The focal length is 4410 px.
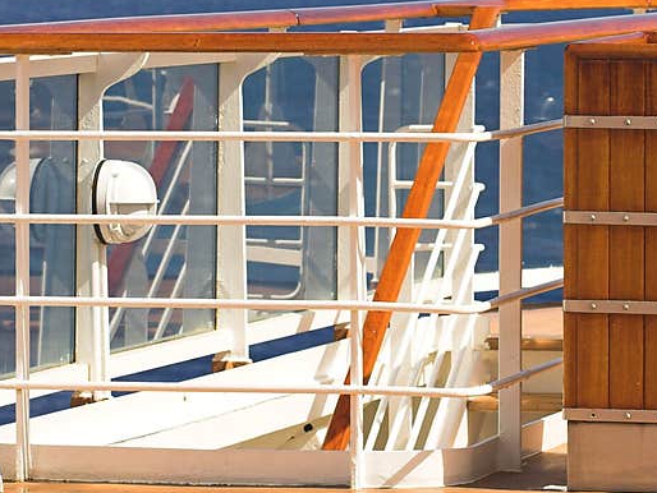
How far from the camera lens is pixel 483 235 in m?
33.1

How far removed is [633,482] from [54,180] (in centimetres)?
234

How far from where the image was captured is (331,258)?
47.1 feet

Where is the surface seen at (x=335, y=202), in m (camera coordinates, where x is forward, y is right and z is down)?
(14.26, 0.02, -0.14)

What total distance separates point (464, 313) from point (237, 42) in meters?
0.86

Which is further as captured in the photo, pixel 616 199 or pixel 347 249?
pixel 347 249

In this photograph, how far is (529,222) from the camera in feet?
99.2

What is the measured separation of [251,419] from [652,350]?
120 inches

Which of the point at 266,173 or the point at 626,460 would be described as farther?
the point at 266,173

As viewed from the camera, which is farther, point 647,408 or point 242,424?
point 242,424

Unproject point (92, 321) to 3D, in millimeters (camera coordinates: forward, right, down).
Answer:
(11954, -639, 203)

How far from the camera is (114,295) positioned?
12585mm

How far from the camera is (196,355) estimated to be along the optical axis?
13279 millimetres

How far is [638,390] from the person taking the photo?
10.2m

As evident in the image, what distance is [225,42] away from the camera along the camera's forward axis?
10.3 meters

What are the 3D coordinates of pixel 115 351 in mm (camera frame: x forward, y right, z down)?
(12610, -608, 301)

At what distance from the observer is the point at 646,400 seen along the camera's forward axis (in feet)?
33.3

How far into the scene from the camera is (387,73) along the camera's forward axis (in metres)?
14.3

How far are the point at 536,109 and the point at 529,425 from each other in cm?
441

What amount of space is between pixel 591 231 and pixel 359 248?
75 centimetres

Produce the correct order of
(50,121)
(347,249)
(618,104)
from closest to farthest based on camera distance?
1. (618,104)
2. (50,121)
3. (347,249)

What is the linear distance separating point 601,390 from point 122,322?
2.76 metres

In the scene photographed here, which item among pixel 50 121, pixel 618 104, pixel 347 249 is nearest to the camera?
pixel 618 104
